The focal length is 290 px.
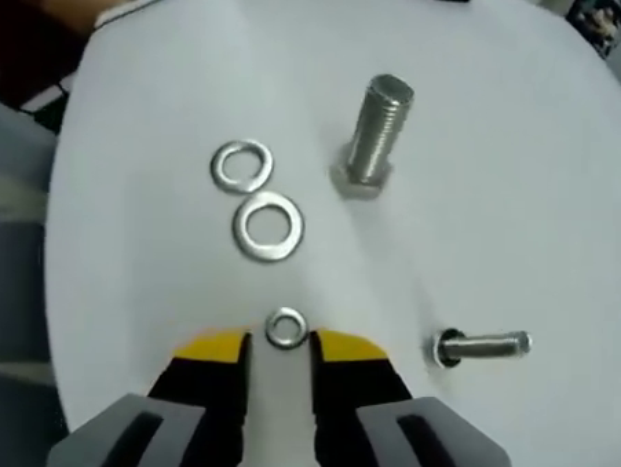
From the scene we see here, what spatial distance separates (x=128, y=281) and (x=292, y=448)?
116 mm

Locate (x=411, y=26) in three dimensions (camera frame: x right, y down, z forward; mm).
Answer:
(112, -205, 232)

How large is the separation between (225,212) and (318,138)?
71mm

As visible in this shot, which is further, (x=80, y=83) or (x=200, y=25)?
(x=200, y=25)

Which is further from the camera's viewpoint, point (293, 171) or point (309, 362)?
point (293, 171)

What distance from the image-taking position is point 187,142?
0.16 metres

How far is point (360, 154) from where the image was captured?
0.427 feet

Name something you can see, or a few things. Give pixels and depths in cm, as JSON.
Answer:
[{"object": "table", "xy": [479, 62], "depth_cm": 22.2}, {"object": "small washer", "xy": [288, 329], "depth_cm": 12.9}, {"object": "small bolt", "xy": [479, 346], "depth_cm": 9.4}, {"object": "large bolt", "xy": [373, 137], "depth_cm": 11.5}]

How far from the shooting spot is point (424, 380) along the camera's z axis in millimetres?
125

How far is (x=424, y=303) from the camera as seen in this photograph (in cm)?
13.8

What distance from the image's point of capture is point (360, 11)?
0.23 m

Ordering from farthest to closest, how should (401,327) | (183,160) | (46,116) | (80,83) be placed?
(46,116)
(80,83)
(183,160)
(401,327)

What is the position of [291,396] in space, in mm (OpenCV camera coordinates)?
(-6, 74, 119)

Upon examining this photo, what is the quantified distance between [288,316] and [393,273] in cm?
5.5

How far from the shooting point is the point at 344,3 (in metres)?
0.24

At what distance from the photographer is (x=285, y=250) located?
141 mm

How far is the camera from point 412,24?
23.5 centimetres

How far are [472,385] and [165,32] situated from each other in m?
0.36
